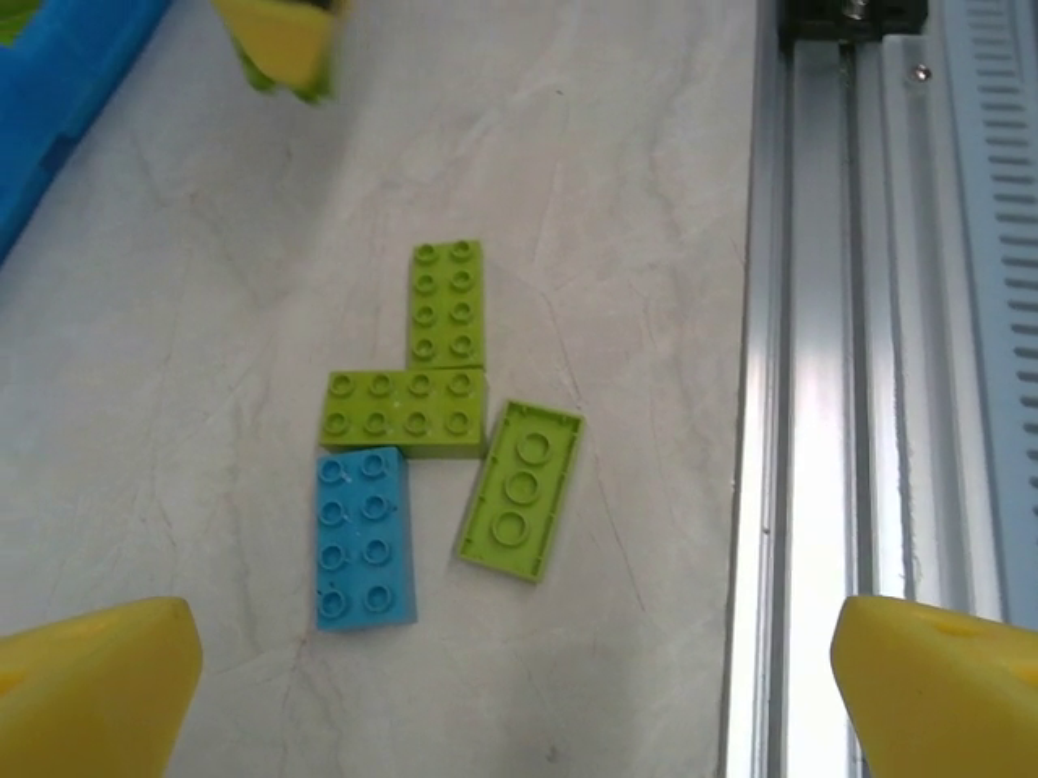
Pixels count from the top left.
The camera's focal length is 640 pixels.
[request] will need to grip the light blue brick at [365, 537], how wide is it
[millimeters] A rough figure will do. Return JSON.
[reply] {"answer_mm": 34}
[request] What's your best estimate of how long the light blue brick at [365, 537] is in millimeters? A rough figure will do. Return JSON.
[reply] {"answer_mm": 64}
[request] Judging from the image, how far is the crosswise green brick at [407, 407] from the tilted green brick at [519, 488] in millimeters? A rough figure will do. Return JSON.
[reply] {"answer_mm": 54}
